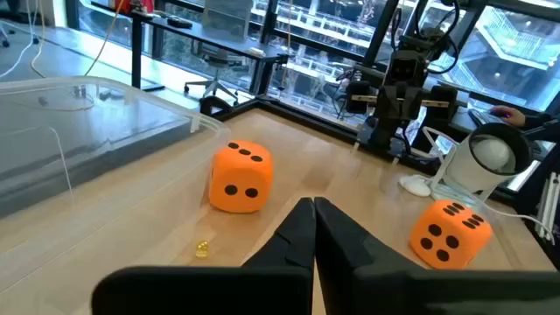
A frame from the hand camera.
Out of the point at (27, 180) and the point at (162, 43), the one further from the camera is the point at (162, 43).
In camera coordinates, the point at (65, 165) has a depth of 34.0 cm.
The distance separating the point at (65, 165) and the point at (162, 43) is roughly 355.3 cm.
